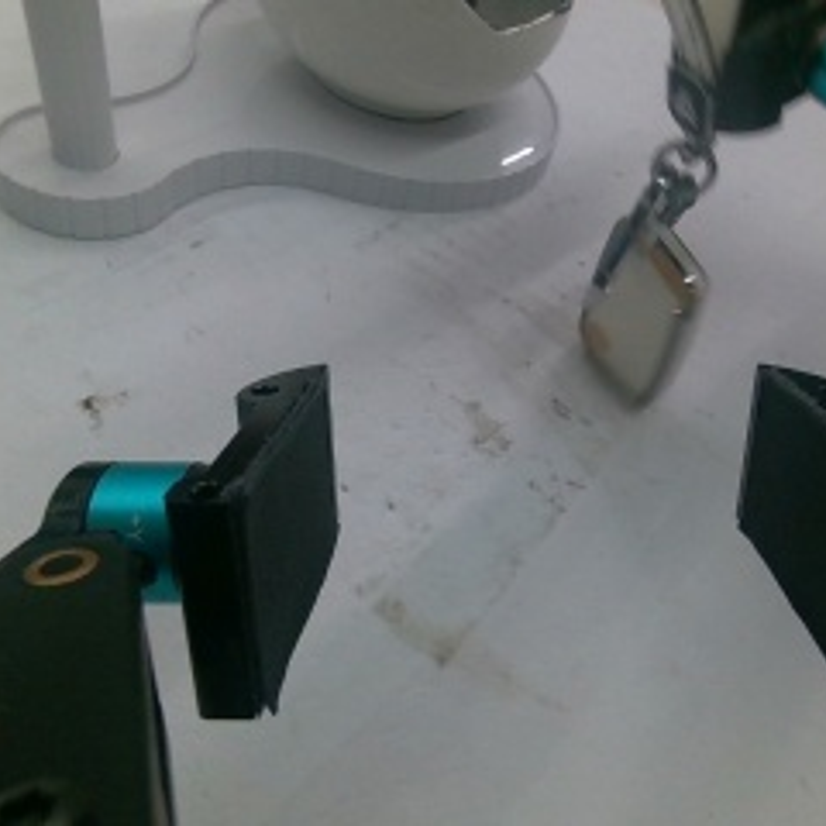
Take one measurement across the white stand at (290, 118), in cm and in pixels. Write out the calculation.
Real span ≈ 22.8 cm
Edge pixels: (8, 118), (555, 118)
Span in pixels = 555 - 8 = 547 px
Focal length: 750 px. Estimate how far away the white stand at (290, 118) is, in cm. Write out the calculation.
Depth = focal length * real span / span in pixels = 750 * 22.8 / 547 = 31.3 cm
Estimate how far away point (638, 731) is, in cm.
19.6
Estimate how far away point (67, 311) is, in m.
0.227
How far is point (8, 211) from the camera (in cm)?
24.2
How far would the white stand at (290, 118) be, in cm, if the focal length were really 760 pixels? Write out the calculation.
Depth = focal length * real span / span in pixels = 760 * 22.8 / 547 = 31.7 cm
